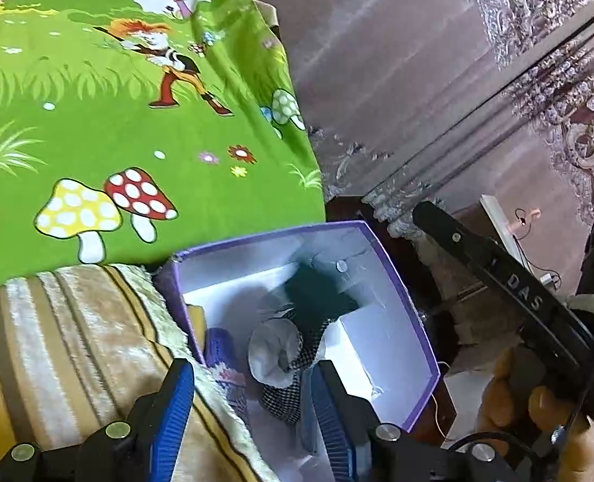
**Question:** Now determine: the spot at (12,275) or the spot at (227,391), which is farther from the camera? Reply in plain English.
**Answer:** The spot at (227,391) is further away.

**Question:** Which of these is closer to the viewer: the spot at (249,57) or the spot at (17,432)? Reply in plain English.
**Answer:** Looks like the spot at (17,432).

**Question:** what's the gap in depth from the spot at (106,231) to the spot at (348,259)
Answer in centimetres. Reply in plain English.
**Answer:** By about 27.3 cm.

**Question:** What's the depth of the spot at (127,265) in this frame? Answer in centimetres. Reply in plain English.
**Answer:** About 21.0 cm.

